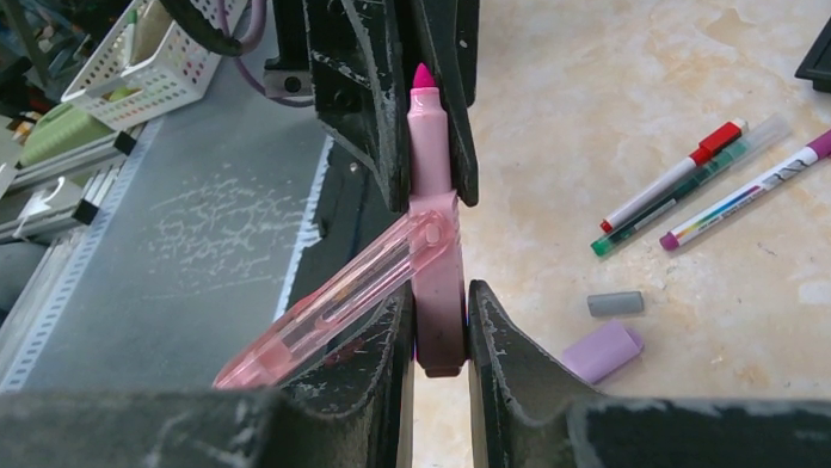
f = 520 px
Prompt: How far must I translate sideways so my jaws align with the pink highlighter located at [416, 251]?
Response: Best guess: 0.7 centimetres left.

